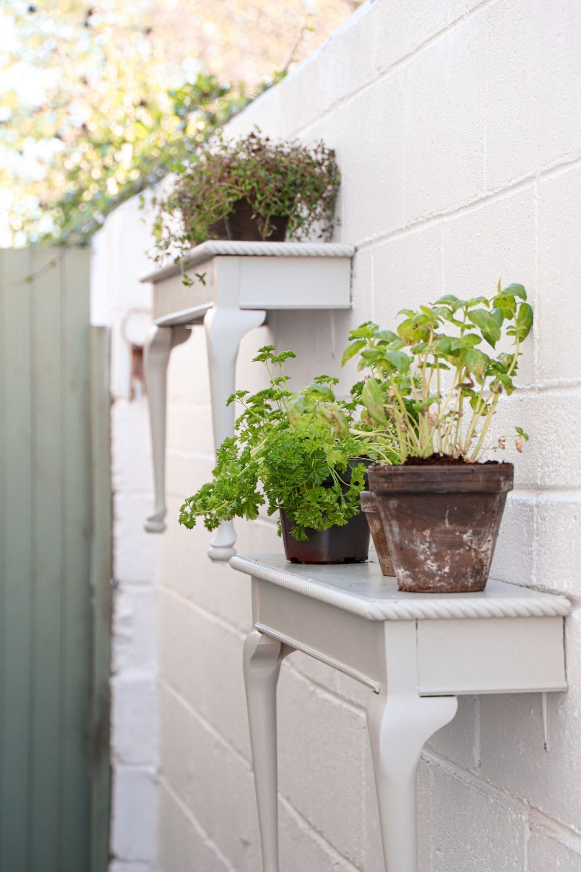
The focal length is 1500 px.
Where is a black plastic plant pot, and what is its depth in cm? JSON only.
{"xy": [328, 542], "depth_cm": 176.9}
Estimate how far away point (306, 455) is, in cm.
169.7
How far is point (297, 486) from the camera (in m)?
1.717
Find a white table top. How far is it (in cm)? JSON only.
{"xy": [392, 601], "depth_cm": 146.8}
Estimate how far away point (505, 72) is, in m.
1.648
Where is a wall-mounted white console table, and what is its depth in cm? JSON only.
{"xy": [225, 322], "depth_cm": 210.6}
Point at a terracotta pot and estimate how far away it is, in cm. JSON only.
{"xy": [441, 522], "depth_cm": 149.2}
